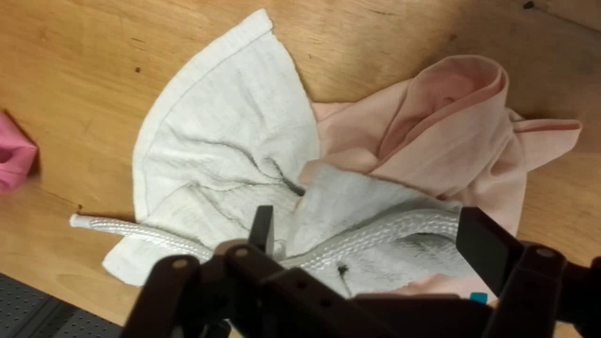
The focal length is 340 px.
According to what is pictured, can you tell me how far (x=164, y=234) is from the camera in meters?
0.332

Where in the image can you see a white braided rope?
(150, 236)

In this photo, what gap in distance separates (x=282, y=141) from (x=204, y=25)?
109 mm

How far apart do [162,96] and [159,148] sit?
1.92 inches

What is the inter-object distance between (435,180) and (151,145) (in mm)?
247

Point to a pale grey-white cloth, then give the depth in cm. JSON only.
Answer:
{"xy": [230, 118], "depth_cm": 29.3}

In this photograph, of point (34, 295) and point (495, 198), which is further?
point (34, 295)

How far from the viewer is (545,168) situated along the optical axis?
260 mm

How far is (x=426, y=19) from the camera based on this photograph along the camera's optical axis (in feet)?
0.783

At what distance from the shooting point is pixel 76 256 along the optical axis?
15.47 inches

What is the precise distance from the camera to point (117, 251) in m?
0.359

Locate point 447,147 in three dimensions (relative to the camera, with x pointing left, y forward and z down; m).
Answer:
(-0.084, 0.199, -0.014)

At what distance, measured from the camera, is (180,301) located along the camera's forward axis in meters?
0.092

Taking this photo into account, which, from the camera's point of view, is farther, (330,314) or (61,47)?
(61,47)

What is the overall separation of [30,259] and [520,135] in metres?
0.522

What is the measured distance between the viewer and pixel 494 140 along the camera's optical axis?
0.206 metres

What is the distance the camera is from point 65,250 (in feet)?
1.289

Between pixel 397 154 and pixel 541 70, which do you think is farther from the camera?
pixel 541 70

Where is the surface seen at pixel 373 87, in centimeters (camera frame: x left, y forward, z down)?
(-5.5, 26.3, -6.4)
